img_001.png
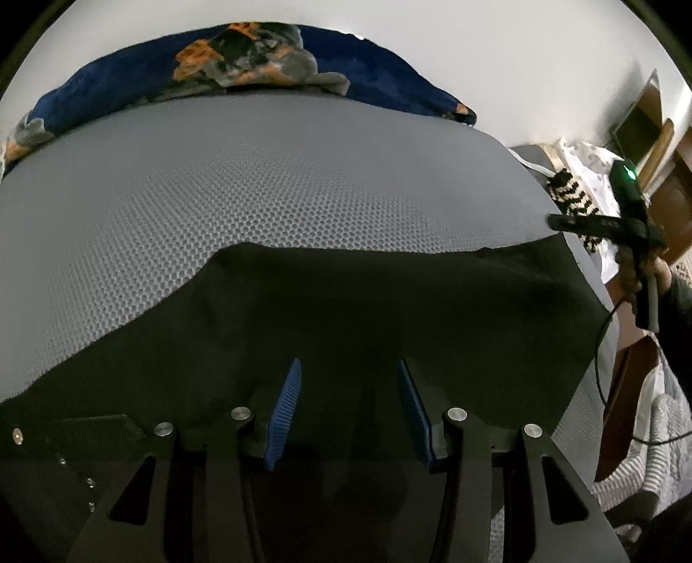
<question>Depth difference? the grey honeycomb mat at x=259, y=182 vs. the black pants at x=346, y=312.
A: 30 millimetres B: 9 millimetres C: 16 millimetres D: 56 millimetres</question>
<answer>D: 56 millimetres</answer>
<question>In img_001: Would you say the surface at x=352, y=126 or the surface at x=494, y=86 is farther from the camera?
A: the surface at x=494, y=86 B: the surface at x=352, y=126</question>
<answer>A: the surface at x=494, y=86</answer>
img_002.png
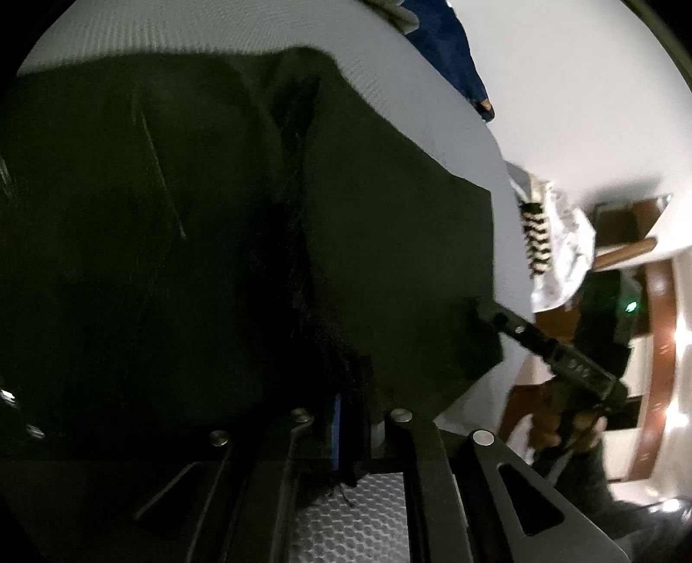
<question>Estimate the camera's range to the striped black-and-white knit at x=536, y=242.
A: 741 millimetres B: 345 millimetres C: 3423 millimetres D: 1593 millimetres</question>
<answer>A: 741 millimetres</answer>
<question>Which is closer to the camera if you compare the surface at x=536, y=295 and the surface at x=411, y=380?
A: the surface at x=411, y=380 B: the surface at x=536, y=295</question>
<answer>A: the surface at x=411, y=380</answer>
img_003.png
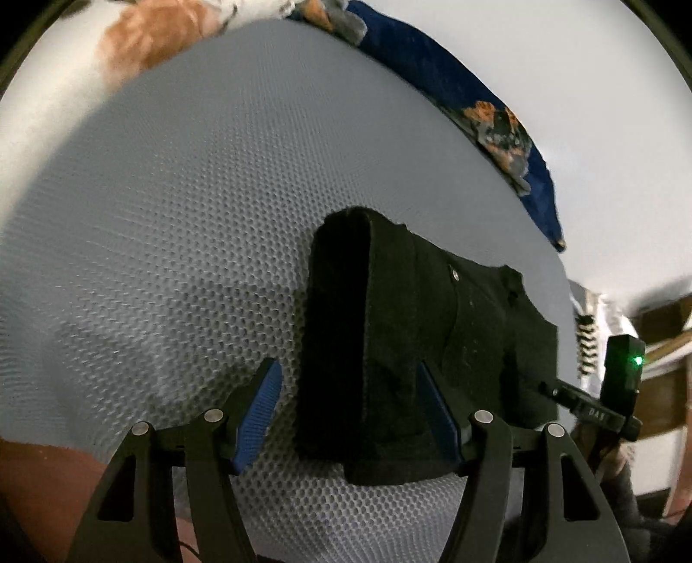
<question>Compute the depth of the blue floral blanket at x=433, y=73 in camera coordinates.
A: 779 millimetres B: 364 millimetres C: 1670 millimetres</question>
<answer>B: 364 millimetres</answer>
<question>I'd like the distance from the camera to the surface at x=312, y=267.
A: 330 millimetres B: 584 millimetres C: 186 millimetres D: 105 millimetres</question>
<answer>C: 186 millimetres</answer>
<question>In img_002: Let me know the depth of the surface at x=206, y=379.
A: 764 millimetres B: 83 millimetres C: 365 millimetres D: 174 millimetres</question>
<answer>B: 83 millimetres</answer>
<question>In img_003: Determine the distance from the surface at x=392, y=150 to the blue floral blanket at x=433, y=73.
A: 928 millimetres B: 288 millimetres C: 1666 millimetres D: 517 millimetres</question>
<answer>B: 288 millimetres</answer>
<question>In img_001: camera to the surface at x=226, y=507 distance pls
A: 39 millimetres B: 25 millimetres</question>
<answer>A: 39 millimetres</answer>
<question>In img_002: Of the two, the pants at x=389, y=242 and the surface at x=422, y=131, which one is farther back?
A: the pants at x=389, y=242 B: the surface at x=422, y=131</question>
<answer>B: the surface at x=422, y=131</answer>
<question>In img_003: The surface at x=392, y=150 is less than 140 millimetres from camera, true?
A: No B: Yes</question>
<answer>A: No</answer>
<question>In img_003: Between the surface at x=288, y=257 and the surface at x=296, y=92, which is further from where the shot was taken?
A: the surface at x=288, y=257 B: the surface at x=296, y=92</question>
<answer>B: the surface at x=296, y=92</answer>
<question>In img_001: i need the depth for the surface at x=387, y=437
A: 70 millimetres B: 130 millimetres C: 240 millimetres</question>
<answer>B: 130 millimetres</answer>
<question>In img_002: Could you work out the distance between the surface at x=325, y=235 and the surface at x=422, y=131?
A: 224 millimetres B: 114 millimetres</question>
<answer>A: 224 millimetres</answer>
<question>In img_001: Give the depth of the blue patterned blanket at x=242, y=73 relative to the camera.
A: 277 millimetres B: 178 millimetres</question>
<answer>A: 277 millimetres</answer>
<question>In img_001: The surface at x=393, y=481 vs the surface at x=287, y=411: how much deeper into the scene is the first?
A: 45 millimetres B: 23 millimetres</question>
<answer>B: 23 millimetres</answer>
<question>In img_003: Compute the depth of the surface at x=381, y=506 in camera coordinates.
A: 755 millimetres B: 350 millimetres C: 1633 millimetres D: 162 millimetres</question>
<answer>D: 162 millimetres</answer>
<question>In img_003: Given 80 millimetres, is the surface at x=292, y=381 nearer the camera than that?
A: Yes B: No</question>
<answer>B: No</answer>
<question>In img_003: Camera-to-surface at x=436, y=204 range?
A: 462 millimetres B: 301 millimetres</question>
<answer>B: 301 millimetres</answer>
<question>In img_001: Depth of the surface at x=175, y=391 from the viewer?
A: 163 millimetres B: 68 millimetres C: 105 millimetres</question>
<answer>C: 105 millimetres</answer>
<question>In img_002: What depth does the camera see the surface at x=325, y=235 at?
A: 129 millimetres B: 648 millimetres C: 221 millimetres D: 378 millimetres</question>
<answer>A: 129 millimetres</answer>
